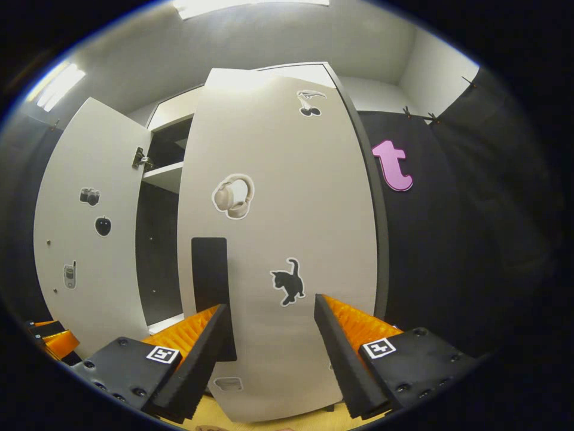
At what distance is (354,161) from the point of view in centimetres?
23.7

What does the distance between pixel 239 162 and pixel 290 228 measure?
0.378 ft

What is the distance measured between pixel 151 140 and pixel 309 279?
0.523 metres

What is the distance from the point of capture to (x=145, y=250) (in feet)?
1.205

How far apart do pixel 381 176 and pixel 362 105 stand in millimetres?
948

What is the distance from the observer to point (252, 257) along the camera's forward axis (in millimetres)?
207

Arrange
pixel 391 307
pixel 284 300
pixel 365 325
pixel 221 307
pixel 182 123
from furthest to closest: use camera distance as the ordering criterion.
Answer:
pixel 391 307 → pixel 182 123 → pixel 284 300 → pixel 221 307 → pixel 365 325

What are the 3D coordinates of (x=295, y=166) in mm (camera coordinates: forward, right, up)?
(232, 11, 70)

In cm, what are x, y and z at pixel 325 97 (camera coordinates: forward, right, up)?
(26.7, 7.4, 23.1)

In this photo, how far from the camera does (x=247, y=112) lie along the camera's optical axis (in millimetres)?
250

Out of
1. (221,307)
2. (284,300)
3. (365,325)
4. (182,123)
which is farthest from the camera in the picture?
(182,123)

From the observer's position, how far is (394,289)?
0.652 metres

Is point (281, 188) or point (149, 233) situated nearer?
point (281, 188)

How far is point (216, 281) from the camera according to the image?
0.168 metres

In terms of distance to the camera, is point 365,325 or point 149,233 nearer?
point 365,325

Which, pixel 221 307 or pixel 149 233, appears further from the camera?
pixel 149 233

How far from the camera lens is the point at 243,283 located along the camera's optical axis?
0.656ft

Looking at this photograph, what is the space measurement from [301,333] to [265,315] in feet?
0.166

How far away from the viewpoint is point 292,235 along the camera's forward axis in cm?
21.4

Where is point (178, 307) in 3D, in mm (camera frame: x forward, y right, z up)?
(456, -328, -325)

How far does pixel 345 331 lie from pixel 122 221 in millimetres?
447

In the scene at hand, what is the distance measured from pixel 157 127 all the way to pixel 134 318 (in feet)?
1.801

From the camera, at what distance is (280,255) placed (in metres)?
0.208
